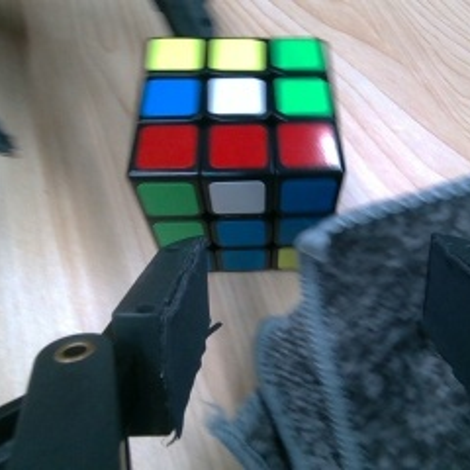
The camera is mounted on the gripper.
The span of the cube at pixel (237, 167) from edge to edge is 0.048 meters.
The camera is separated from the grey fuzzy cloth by 0.119 meters.
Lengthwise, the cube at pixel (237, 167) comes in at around 0.076 meters.
